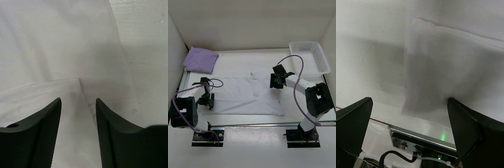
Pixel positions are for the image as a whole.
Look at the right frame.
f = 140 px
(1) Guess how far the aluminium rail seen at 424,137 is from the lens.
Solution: 24.8 cm
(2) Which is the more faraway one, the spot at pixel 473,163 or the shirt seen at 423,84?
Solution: The shirt seen at 423,84
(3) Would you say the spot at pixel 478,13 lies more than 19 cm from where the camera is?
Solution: No
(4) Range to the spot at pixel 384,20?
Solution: 10.3 cm
